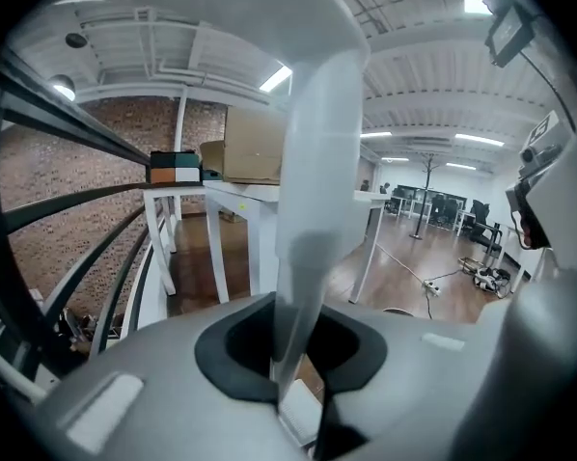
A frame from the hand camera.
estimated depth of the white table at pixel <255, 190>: 0.241 m
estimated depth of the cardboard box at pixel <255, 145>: 0.227 m
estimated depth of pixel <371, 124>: 3.535 m
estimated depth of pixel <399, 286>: 1.270 m
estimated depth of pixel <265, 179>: 0.251 m
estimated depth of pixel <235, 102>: 2.321 m
